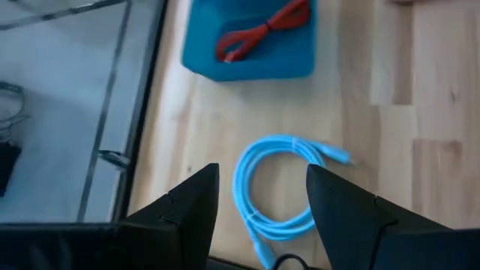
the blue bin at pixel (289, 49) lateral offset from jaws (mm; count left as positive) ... -60
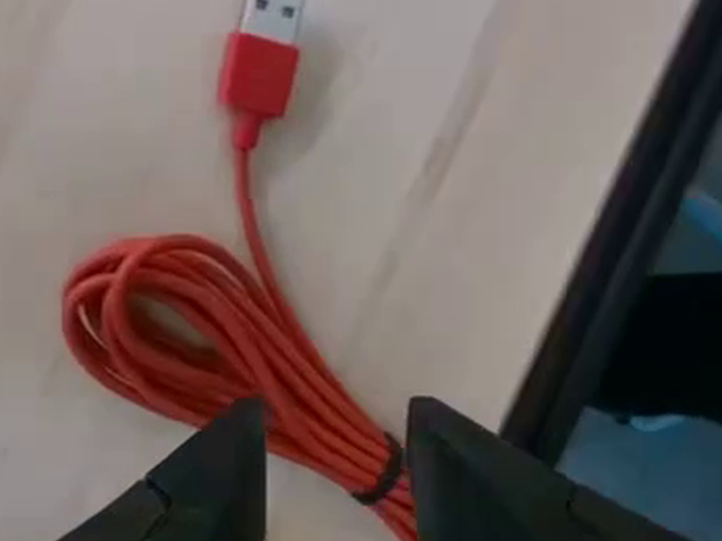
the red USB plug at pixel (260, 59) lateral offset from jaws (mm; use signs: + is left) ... 13
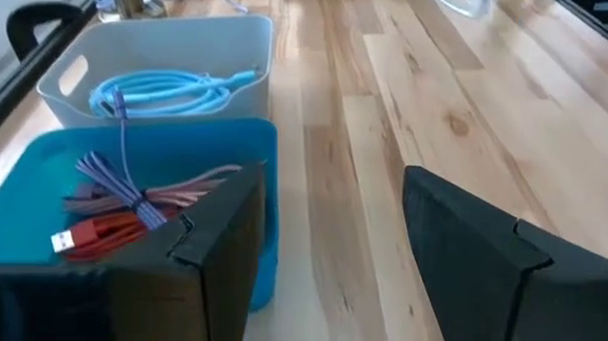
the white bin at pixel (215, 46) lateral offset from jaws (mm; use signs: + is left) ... 108
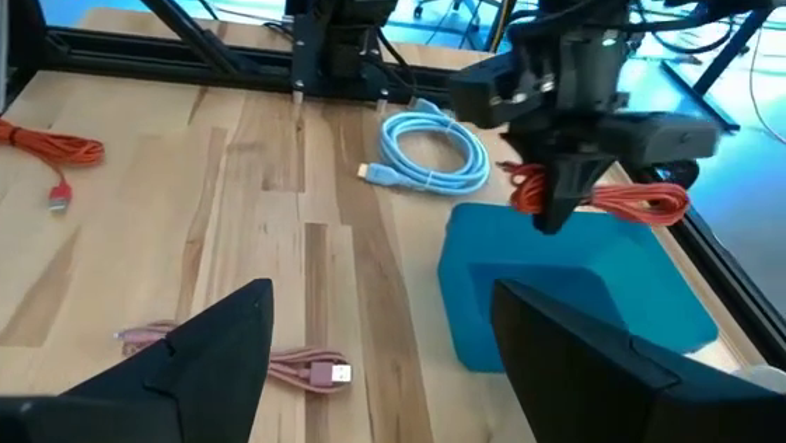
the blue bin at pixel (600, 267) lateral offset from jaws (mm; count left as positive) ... -226
